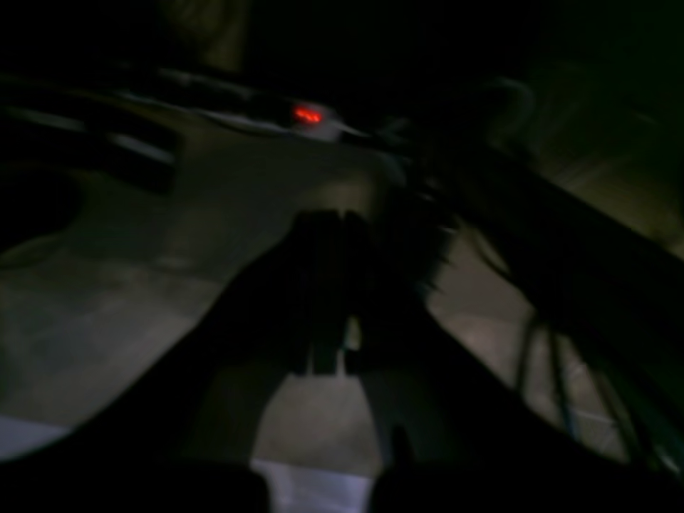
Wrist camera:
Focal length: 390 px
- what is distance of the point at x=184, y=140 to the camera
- 514 millimetres
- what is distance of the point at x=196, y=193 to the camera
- 552 millimetres
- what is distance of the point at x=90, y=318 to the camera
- 631 millimetres
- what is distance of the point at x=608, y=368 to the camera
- 202 millimetres
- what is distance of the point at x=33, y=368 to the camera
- 662 millimetres
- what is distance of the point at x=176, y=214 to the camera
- 564 millimetres
